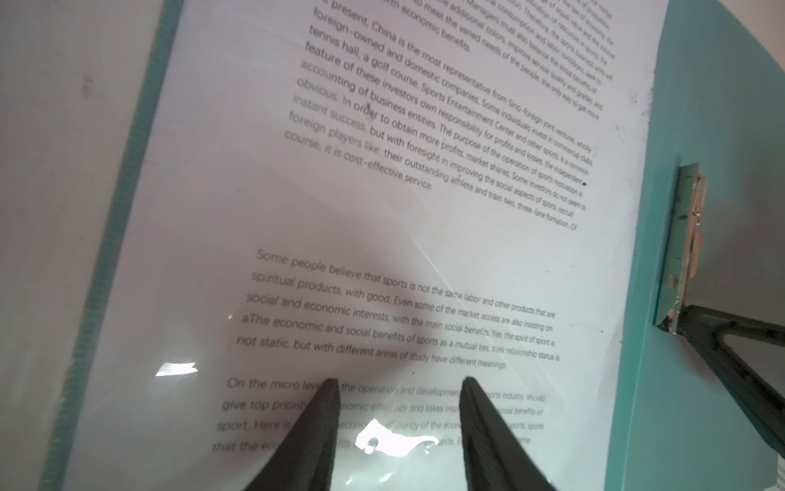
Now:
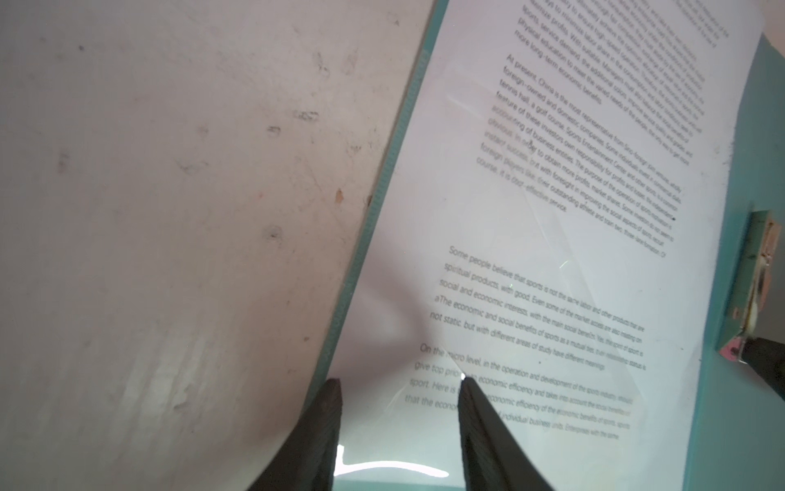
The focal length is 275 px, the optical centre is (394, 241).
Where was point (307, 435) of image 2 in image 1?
on the gripper
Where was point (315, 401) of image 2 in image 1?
on the gripper
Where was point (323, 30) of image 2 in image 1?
out of view
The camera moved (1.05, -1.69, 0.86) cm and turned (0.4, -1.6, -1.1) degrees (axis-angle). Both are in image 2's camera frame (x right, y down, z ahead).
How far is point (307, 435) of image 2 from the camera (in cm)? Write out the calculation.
Match in image 1: it moves with the camera, so can't triangulate
Depth ≈ 6.9 cm
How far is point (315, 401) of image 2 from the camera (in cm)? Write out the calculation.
Match in image 1: it moves with the camera, so can't triangulate
Depth ≈ 8.1 cm
